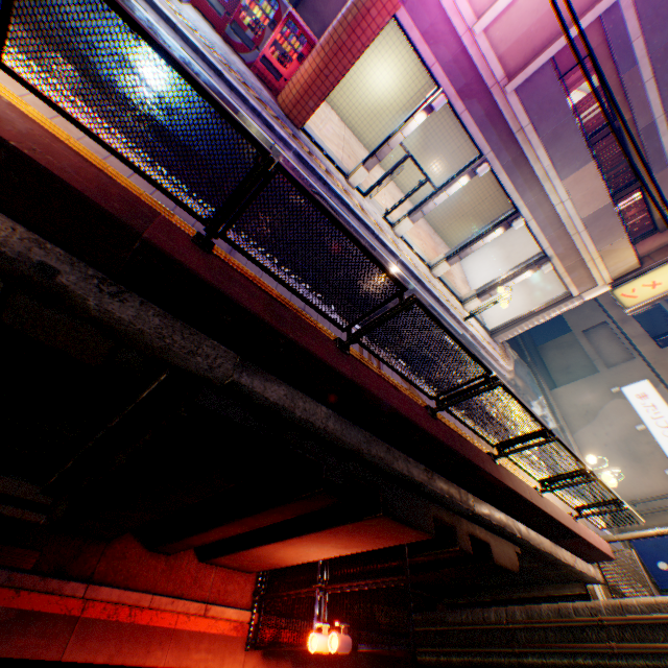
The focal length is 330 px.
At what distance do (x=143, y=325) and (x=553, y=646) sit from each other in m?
13.2

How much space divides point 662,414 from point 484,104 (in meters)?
20.3

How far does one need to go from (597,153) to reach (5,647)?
2178 centimetres

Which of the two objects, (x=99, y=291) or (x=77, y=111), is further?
(x=77, y=111)

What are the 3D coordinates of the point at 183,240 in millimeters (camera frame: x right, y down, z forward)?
(-1642, -1017, 3637)

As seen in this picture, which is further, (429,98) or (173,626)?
(429,98)

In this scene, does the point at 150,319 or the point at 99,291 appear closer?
the point at 99,291

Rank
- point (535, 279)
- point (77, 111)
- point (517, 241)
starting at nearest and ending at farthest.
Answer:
point (77, 111)
point (535, 279)
point (517, 241)

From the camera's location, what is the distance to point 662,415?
63.0 feet

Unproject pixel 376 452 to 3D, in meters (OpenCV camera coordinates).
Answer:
(0.70, 1.97, 5.56)

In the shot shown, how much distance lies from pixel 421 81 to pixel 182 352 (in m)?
19.1

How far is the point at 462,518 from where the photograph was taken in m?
7.25

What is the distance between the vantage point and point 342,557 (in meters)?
8.34

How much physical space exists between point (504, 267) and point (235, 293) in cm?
2057

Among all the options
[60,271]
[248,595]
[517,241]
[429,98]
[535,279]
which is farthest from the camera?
[517,241]

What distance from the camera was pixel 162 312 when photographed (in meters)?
3.91

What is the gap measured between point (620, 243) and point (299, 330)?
53.2 feet

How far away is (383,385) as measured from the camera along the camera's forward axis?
207 inches

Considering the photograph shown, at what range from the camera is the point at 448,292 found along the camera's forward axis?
54.0 ft

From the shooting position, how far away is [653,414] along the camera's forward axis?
64.0 ft

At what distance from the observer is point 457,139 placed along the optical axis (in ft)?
60.2

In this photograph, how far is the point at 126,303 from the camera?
365cm

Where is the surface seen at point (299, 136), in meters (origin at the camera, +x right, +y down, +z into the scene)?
(-1.21, -6.87, 11.59)
